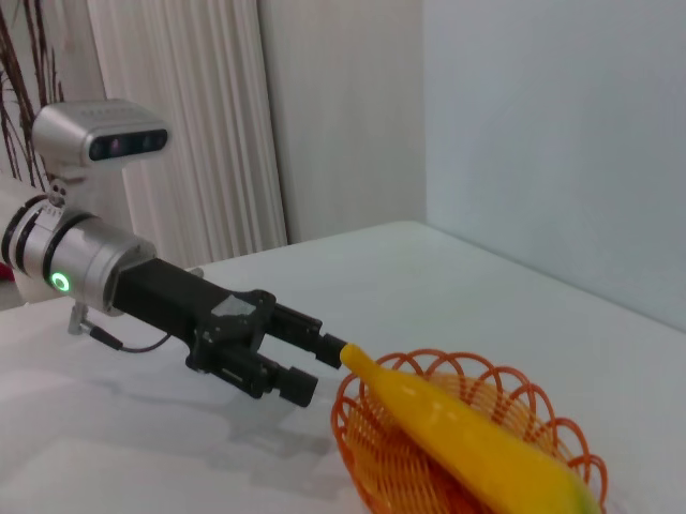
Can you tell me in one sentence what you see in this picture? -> A silver and black robot arm with a camera mounted on it reaches over a white surface towards a long yellow banana-like object in a woven basket.
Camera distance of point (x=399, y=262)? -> 73.3 cm
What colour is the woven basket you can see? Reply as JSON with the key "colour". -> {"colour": "orange"}
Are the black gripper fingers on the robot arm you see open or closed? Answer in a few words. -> Open
